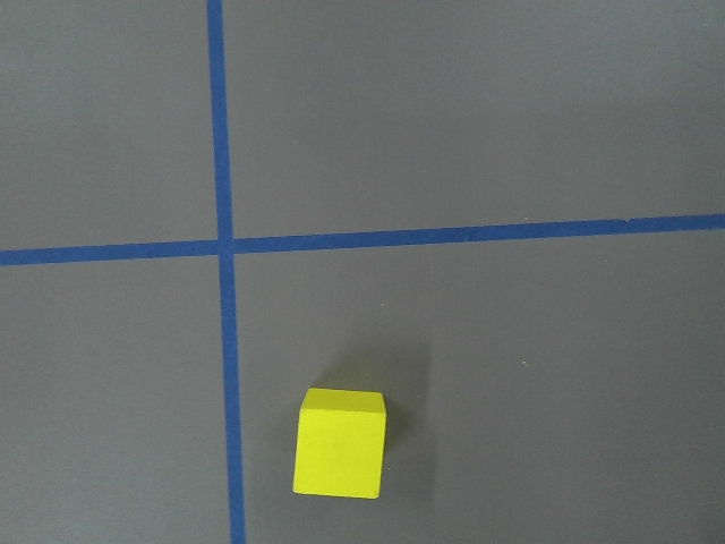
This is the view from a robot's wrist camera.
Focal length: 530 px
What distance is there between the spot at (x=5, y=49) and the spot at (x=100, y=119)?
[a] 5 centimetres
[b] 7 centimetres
[b] 7 centimetres
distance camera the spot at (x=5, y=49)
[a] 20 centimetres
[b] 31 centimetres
[b] 31 centimetres
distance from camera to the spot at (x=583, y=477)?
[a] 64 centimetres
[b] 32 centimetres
[b] 32 centimetres
